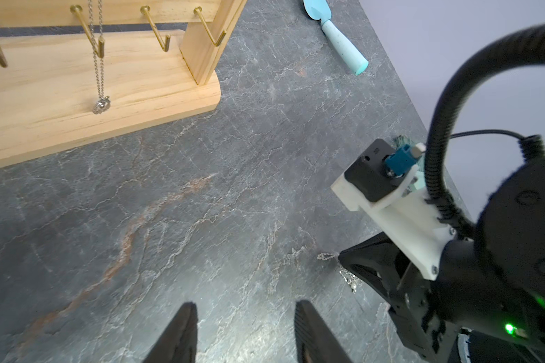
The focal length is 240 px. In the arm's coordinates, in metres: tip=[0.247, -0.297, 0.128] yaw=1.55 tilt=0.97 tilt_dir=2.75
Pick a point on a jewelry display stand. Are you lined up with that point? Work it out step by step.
Jewelry display stand: pixel (16, 112)
Where the gripper would land if lowered straight down: (176, 301)
Offset right in the picture ~ -0.127 m
Offset up in the picture ~ 0.116 m
Picture right, in the arm's axes = (cos(yaw), sin(yaw)) = (cos(1.55), sin(1.55)) = (0.021, 1.000)
Picture up, in the arm's axes = (-sin(yaw), cos(yaw)) = (-1.000, 0.021)
Move = offset right * picture right + offset up * picture up = -0.127 * (0.021, 1.000) + 0.116 * (-1.000, 0.021) = (-0.119, -0.125) m
Goal = tip + move = (0.247, -0.297) + (-0.119, -0.125) = (0.128, -0.422) m
Distance to move = sqrt((-0.119)**2 + (-0.125)**2) = 0.173 m
Lined up (within 0.02 m)? 0.173 >= 0.02, so no
